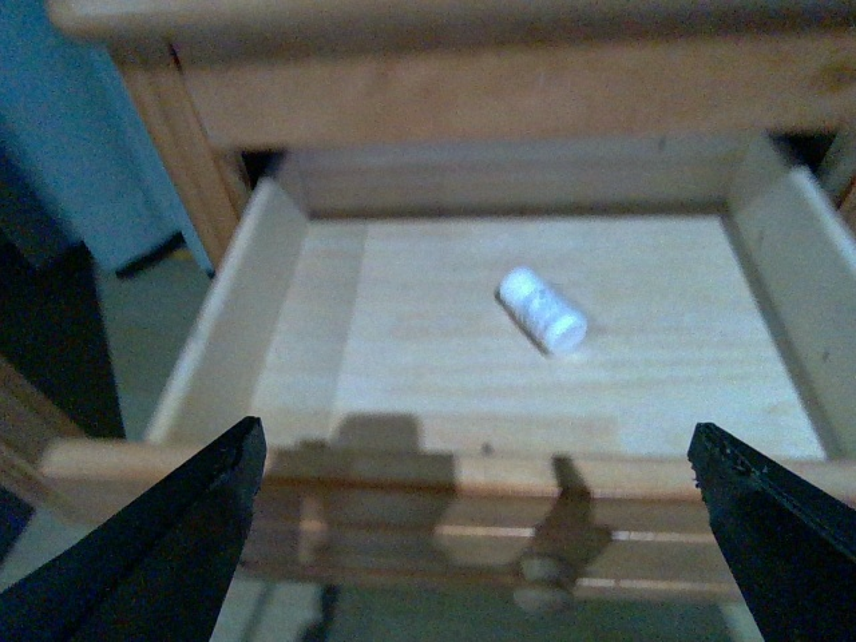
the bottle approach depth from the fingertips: 21.8 centimeters.
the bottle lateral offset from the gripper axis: 6.4 centimeters to the right.
